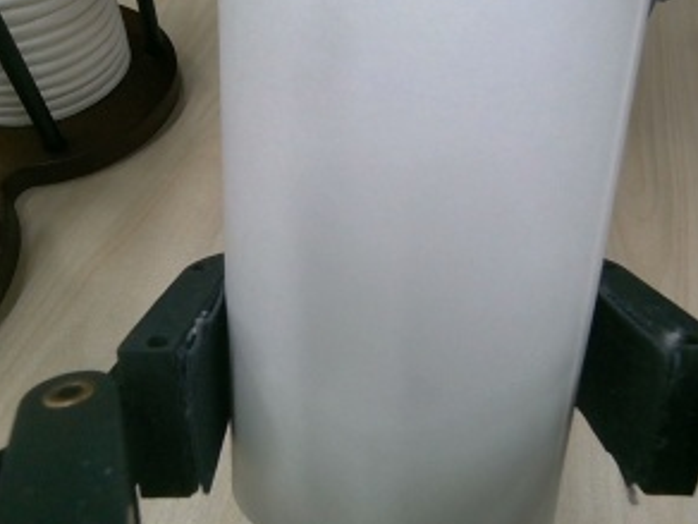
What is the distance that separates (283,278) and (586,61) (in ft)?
0.13

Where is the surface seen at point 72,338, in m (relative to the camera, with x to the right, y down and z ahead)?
(-0.088, 0.024, 0.163)

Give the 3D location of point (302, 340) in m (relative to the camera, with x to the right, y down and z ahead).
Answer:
(-0.006, 0.010, 0.064)

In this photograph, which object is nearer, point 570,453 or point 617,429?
point 617,429

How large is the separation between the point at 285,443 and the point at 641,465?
0.05 meters

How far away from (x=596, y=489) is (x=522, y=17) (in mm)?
150

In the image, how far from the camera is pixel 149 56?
0.724 ft

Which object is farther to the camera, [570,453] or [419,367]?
[570,453]

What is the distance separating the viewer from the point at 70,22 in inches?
6.94

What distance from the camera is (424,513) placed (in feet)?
0.23

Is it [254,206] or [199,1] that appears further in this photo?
[199,1]

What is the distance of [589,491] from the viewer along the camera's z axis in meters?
0.15

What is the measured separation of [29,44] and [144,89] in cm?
4.6

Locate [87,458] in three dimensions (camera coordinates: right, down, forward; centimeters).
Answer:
(-2.7, 2.0, 5.3)

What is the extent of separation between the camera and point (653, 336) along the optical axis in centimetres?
6.5

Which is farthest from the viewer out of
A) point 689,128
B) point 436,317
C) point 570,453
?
point 689,128

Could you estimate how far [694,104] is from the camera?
0.855ft

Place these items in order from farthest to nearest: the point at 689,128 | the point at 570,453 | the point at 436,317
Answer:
the point at 689,128, the point at 570,453, the point at 436,317

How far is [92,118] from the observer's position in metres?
0.20

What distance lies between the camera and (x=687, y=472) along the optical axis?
0.07 metres

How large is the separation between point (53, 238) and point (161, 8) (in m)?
0.14

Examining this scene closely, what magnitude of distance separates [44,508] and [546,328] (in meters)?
0.06

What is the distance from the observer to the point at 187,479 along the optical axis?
2.83 inches
